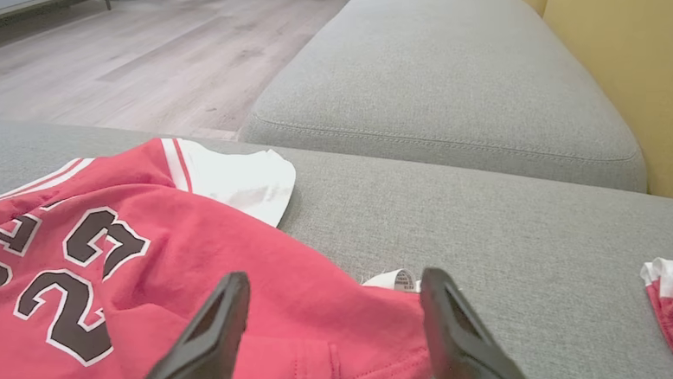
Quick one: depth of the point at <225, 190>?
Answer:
302 millimeters
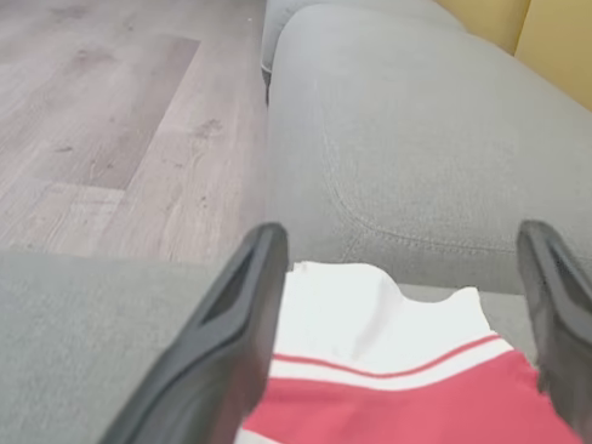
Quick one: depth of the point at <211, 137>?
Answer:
1483 millimeters
